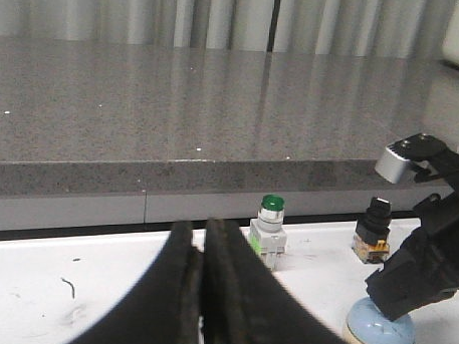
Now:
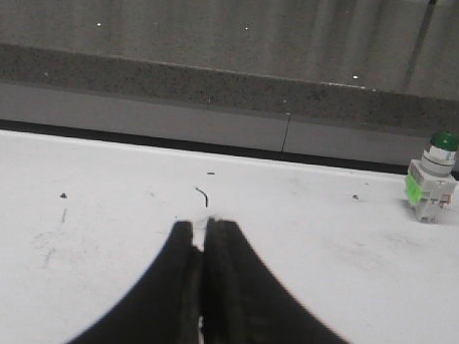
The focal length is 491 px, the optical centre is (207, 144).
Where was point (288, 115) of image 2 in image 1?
[144, 192]
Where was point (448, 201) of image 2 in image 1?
[283, 251]
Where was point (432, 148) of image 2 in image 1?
[263, 211]
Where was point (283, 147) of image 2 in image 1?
[145, 219]
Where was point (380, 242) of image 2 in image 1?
hidden
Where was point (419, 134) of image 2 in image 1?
[258, 191]
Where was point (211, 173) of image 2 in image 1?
[76, 259]
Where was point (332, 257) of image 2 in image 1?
hidden
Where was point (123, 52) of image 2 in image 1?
out of view
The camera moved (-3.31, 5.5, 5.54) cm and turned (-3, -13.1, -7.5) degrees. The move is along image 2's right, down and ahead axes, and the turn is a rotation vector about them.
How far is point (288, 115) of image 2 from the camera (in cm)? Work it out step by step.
Same point in image 1: (144, 192)
Lens distortion: small
With the camera's turn undone = (144, 192) rotated by (3, 13.1, 7.5) degrees = (252, 165)
Disparity in y = 165 - 115 = 50 px
Pixels from centre = 165 - 144 = 21 px
Depth = (focal length × move down - pixels from centre × move ahead) / disparity = (491 × 5.5 - 21 × 5.54) / 50 = (2700.5 - 116.34) / 50 = 2584.16 / 50 = 51.7 cm
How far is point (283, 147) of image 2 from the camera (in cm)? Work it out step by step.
Same point in image 1: (145, 219)
Lens distortion: small
With the camera's turn undone = (145, 219) rotated by (3, 13.1, 7.5) degrees = (250, 191)
Disparity in y = 191 - 147 = 44 px
Pixels from centre = 191 - 144 = 47 px
Depth = (focal length × move down - pixels from centre × move ahead) / disparity = (491 × 5.5 - 47 × 5.54) / 44 = (2700.5 - 260.38) / 44 = 2440.12 / 44 = 55.5 cm
